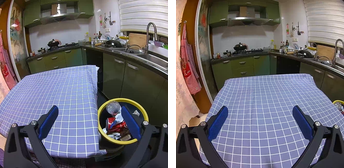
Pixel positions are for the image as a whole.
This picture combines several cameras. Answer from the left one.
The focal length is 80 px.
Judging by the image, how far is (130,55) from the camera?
623 mm

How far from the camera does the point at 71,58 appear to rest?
1720 mm

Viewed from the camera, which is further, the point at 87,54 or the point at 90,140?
the point at 87,54

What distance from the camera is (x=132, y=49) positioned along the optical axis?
0.926 metres

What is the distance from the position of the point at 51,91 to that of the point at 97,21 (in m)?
1.998

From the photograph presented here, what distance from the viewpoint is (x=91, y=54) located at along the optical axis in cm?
129.9

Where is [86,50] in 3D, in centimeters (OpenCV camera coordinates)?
(3.4, -65.9, 145.0)

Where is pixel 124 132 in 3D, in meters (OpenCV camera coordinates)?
(0.169, 0.209, 0.260)

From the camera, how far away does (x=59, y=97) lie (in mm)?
357

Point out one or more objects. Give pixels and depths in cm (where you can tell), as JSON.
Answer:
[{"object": "bin", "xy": [117, 100]}, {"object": "crushed red can", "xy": [116, 125], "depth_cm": 25.6}, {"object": "sink", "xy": [155, 60], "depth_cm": 55.1}, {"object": "clear plastic bottle", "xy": [113, 106]}, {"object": "tabletop", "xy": [51, 90], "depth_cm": 41.2}]

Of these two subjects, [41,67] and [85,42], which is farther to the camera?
[85,42]

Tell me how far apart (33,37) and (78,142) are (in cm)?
238.7

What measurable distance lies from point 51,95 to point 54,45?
5.546 ft

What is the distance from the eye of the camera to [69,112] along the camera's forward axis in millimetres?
281

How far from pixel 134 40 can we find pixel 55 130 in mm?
1356

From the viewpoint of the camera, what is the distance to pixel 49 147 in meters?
0.165

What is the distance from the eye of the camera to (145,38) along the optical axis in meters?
0.708

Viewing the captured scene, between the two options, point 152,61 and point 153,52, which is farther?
point 153,52
